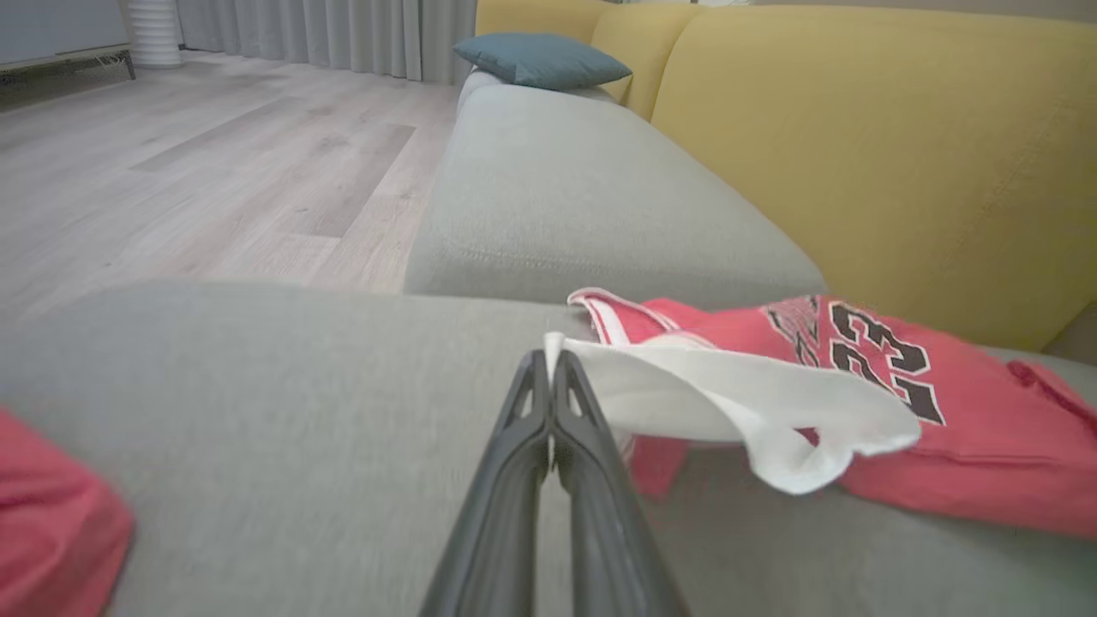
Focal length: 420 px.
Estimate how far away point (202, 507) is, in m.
0.164
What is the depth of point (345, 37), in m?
2.924
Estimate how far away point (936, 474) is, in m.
0.201
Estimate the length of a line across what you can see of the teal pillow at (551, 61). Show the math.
Actual size ≈ 65.6 cm
Edges: (454, 47), (630, 73)
Apparent size = √((630 - 454)² + (73 - 47)²) = 178 px
